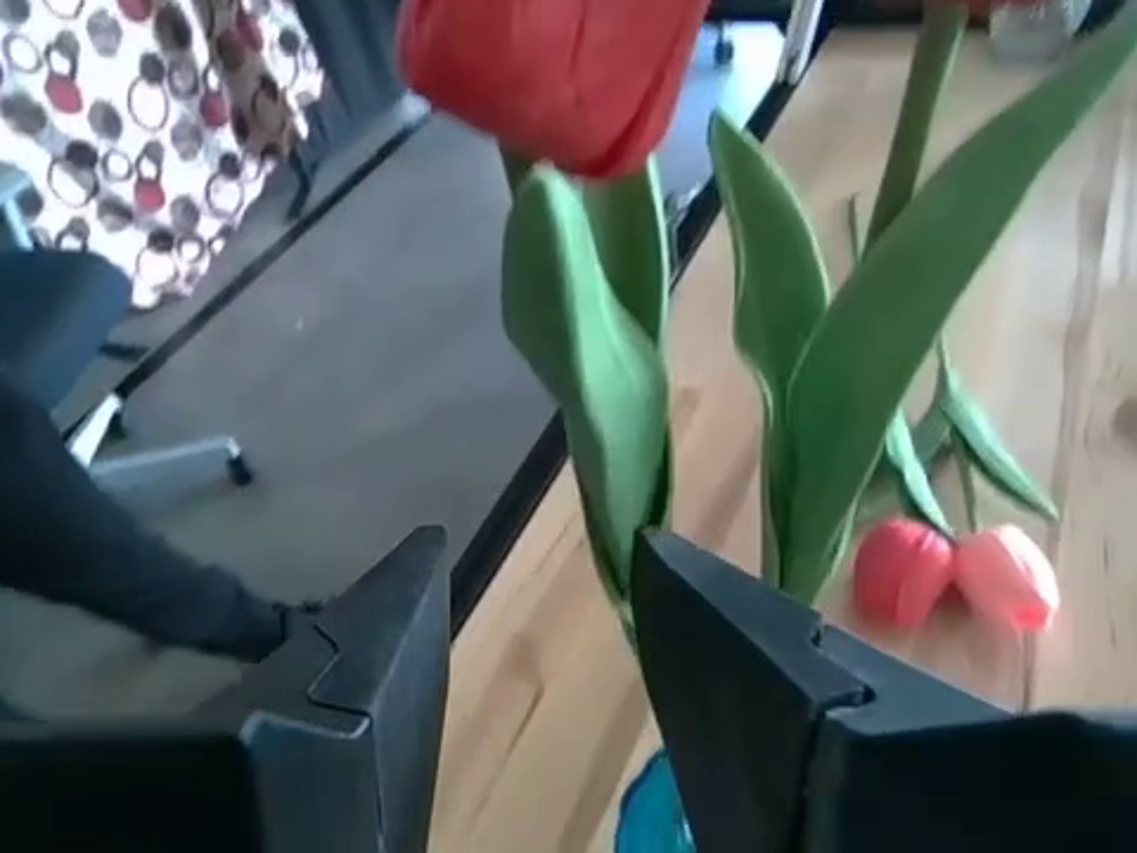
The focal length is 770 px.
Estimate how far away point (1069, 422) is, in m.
0.381
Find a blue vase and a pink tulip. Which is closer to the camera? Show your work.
Blue vase: at (650, 802), depth ≈ 20.1 cm
Pink tulip: at (1003, 569), depth ≈ 30.7 cm
Compare the depths: 20.1 < 30.7
Closer to the camera: blue vase
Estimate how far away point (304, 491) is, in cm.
157.0
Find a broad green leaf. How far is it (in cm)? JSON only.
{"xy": [782, 287], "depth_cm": 12.1}
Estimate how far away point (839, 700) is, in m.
0.061
